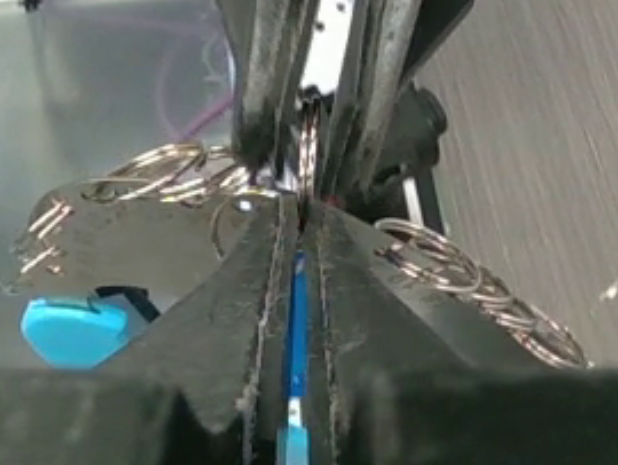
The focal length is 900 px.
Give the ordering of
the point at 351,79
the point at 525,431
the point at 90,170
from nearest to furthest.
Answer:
the point at 525,431 → the point at 351,79 → the point at 90,170

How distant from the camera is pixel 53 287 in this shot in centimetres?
17.5

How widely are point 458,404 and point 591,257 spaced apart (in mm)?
607

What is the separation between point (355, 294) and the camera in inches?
4.03

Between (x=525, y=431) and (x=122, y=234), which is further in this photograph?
(x=122, y=234)

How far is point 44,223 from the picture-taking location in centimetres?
16.5

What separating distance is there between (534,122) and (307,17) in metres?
0.56

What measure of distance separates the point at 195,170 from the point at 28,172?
0.56 meters

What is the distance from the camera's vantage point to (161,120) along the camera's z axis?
2.273ft

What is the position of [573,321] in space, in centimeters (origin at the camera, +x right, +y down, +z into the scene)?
(17.2, 5.7, 59.3)

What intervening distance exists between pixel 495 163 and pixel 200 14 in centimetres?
27.7

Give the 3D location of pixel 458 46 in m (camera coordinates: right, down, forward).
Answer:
(0.120, -0.149, 0.705)

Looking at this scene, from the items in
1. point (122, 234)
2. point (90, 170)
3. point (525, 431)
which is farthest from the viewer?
point (90, 170)

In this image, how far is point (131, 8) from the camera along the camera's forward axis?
29.54 inches

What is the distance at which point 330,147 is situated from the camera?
0.14 meters

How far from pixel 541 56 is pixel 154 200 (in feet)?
1.94

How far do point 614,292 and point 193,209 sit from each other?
0.50m

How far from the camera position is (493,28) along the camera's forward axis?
710 millimetres

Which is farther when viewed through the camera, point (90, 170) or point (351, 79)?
point (90, 170)

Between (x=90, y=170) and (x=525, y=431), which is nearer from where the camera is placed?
(x=525, y=431)

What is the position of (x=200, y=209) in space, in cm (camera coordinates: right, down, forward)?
(-1.9, -0.4, 15.5)

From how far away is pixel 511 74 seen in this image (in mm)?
688

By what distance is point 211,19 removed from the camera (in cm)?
73.4
